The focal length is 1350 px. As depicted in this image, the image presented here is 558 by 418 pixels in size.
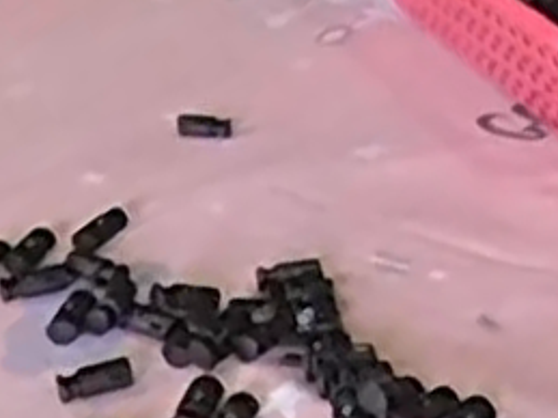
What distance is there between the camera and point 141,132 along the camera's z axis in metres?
0.685

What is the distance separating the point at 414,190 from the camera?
2.026ft

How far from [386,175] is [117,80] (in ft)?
0.625

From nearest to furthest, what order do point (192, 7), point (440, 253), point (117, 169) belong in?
point (440, 253), point (117, 169), point (192, 7)

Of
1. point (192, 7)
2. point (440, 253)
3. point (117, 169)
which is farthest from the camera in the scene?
point (192, 7)

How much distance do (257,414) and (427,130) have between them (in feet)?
0.757

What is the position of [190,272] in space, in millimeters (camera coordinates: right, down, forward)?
(-36, 26, 567)

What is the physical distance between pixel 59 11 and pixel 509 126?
0.319m

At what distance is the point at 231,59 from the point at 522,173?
20.6 cm

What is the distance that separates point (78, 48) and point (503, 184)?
295mm

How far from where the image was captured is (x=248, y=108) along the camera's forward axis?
2.309ft

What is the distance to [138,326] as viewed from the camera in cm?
53.3

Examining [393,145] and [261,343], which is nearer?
[261,343]

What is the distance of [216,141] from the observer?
674 mm

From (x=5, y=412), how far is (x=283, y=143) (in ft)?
0.734

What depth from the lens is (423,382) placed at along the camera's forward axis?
48.8 centimetres

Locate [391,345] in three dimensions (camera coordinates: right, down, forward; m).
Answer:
(0.043, 0.052, 0.513)

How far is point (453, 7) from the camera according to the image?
70.3cm

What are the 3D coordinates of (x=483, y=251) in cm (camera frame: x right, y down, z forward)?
(8.7, 1.8, 57.0)

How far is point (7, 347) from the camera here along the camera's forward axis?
53.3 centimetres

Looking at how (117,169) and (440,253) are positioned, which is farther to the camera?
(117,169)

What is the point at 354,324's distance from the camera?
530 millimetres

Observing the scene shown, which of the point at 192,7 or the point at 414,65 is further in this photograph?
the point at 192,7
